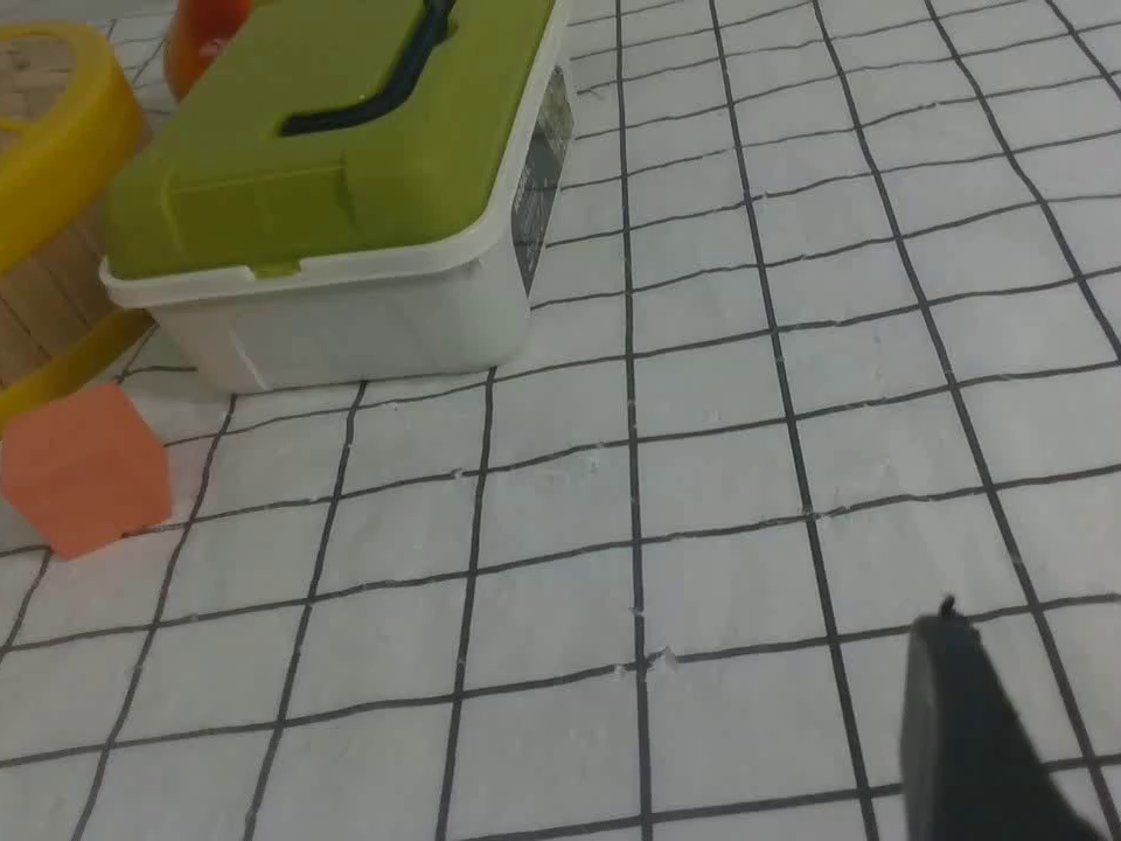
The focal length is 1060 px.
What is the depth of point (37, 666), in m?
0.332
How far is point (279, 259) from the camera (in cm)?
32.9
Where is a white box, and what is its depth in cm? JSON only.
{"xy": [348, 315], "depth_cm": 35.3}
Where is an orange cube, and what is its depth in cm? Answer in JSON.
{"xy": [84, 467], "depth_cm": 33.2}
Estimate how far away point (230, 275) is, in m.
0.330
